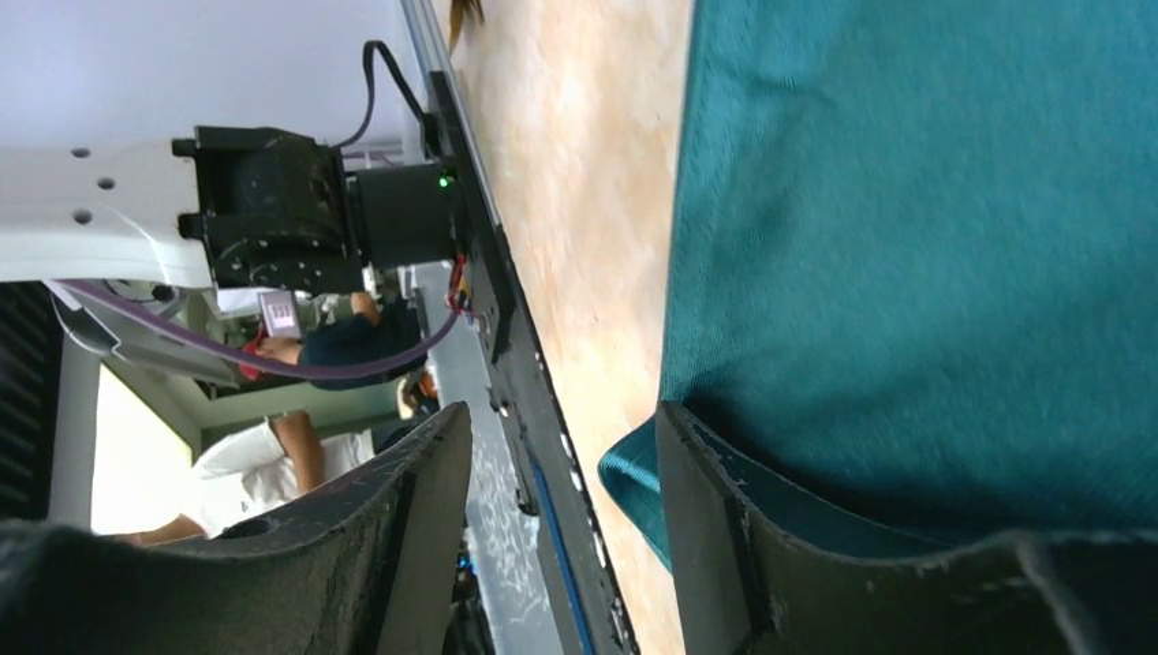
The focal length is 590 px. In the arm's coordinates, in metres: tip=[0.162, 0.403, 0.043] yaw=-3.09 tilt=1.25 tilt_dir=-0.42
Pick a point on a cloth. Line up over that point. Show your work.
Cloth: pixel (910, 335)
Spot straight below the gripper: (675, 391)
Error right in the image ≈ 0.064 m
Error up in the image ≈ 0.045 m
Image right, in the arm's axes = (cos(yaw), sin(yaw)) = (cos(-3.09), sin(-3.09)) = (-0.999, -0.052)
Image up, in the arm's axes = (-sin(yaw), cos(yaw)) = (0.052, -0.999)
Move = error right · image right + error up · image up = 0.064 · (-0.999, -0.052) + 0.045 · (0.052, -0.999) = (-0.062, -0.048) m
Target = tip + move = (0.162, 0.403) + (-0.062, -0.048) = (0.100, 0.355) m
Length of the move = √((-0.062)² + (-0.048)²) = 0.078 m
Lined up to begin with (within 0.02 m)? 0.078 ≥ 0.02, so no
